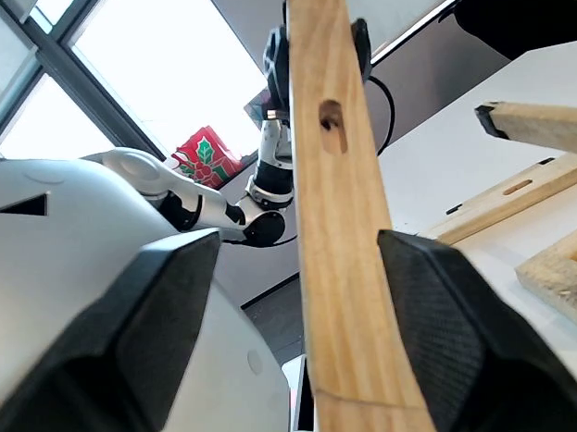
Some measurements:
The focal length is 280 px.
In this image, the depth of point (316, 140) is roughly 13 cm.
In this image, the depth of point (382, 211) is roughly 11 cm.
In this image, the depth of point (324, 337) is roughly 9 cm.
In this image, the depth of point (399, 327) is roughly 9 cm.
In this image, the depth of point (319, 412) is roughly 8 cm.
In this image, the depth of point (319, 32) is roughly 17 cm.
